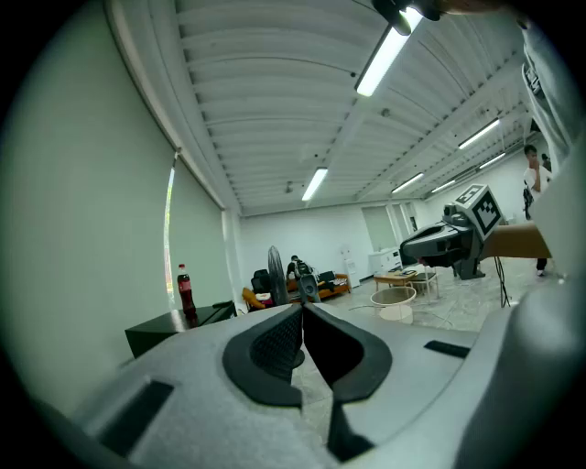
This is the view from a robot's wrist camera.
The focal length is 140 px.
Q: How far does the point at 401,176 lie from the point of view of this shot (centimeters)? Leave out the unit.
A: 332.2
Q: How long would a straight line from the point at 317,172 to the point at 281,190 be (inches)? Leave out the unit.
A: 52.4
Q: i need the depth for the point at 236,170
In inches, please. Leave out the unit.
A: 87.8
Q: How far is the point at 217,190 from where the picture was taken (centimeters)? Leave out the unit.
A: 218.0
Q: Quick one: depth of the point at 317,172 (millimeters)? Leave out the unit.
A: 2209
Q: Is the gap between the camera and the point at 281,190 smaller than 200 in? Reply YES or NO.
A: YES.
